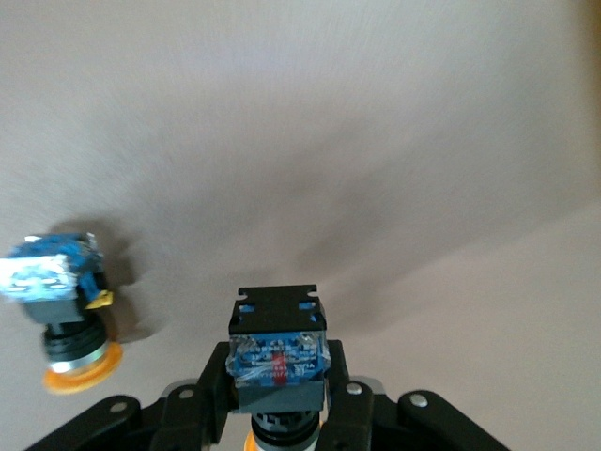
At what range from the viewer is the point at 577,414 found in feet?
0.837

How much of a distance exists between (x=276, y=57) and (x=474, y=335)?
19.6 cm

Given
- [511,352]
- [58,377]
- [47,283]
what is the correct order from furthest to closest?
[511,352] → [58,377] → [47,283]

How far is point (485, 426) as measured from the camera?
0.849 feet

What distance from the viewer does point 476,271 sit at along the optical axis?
20.5 centimetres

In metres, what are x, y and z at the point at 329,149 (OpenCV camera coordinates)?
(0.013, -0.037, 0.176)

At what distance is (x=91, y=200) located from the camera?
184 millimetres

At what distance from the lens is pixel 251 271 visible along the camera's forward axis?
7.98 inches

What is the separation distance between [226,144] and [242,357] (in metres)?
0.099

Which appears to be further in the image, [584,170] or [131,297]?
[131,297]

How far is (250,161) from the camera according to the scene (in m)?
0.177

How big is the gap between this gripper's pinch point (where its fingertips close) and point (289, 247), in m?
0.059

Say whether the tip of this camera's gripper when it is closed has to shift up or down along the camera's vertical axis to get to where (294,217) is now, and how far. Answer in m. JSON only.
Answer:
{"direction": "up", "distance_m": 0.065}

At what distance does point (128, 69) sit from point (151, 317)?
13.5cm

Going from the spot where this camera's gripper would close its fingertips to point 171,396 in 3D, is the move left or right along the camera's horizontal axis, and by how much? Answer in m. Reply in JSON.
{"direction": "left", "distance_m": 0.031}

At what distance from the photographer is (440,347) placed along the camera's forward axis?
0.228 metres

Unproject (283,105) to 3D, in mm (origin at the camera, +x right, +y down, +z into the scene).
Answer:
(-9, -56, 167)

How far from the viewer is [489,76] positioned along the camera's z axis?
0.535 ft

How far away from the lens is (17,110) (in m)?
0.165

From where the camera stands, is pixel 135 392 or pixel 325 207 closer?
pixel 325 207

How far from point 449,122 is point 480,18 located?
44 millimetres

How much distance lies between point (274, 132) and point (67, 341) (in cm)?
15.0

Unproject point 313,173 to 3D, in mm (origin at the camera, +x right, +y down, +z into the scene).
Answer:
(5, -27, 180)

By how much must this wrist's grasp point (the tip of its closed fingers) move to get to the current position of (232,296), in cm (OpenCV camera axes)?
(-3.0, -2.0, 4.5)

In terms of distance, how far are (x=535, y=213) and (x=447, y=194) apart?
0.166ft

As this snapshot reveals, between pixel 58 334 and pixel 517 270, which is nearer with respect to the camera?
pixel 58 334

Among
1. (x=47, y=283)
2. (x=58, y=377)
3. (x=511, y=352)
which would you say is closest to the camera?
(x=47, y=283)
